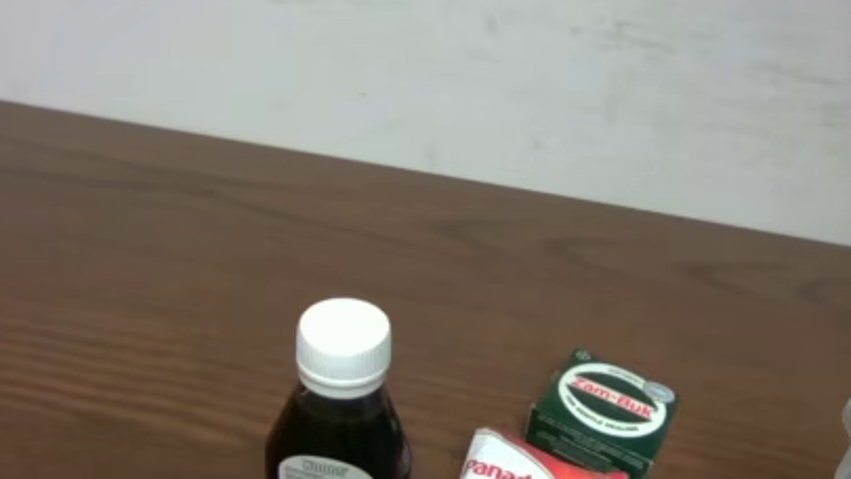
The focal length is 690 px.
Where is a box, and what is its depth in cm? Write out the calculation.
Location: (599, 417)
Edge pixels: (546, 391), (660, 444)
Size in pixels = sqrt((660 - 546)**2 + (444 - 391)**2) = 126 px
Real size ~ 6.0 cm
Distance = focal length * real size / size in pixels = 690 * 6.0 / 126 = 32.9 cm
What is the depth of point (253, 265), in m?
0.442
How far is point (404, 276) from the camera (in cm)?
46.2
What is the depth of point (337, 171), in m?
0.584
